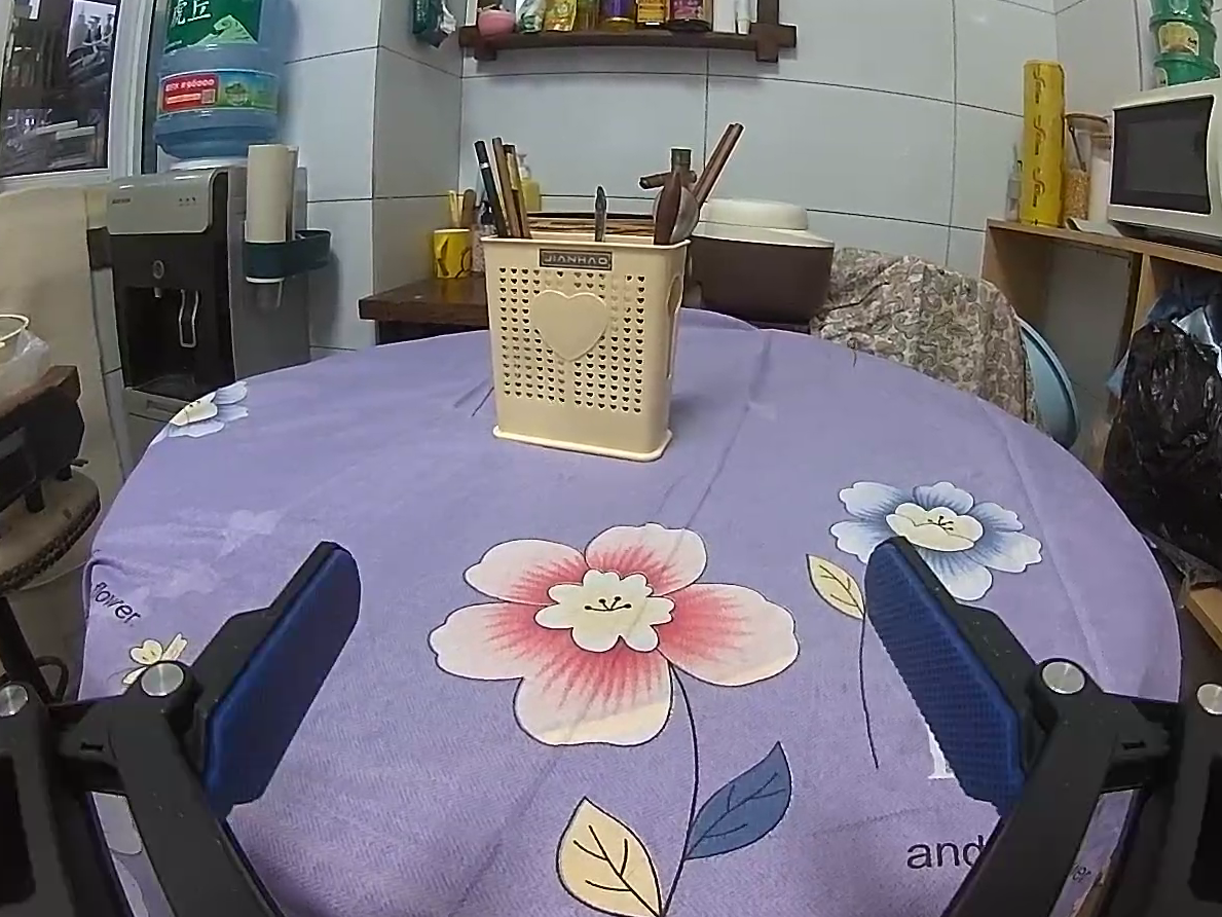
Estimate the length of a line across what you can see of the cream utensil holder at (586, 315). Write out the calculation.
True size ≈ 13.4 cm
Opposite edges: (491, 336), (673, 352)
Size in the image = √((673 − 491)² + (352 − 336)²) = 183 px
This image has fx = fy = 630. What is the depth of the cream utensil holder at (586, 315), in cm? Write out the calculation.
Distance from the camera = focal length × true size ÷ size in the image = 630 × 13.4 ÷ 183 = 46.1 cm
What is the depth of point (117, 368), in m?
0.973
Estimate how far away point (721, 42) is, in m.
1.236
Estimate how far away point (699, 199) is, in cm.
45.5
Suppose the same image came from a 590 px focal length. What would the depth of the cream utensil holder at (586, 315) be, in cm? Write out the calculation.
Distance from the camera = focal length × true size ÷ size in the image = 590 × 13.4 ÷ 183 = 43.2 cm
